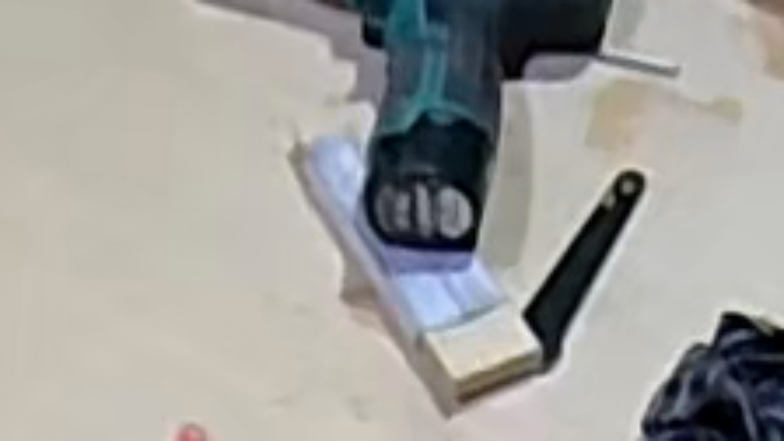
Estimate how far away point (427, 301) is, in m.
0.78
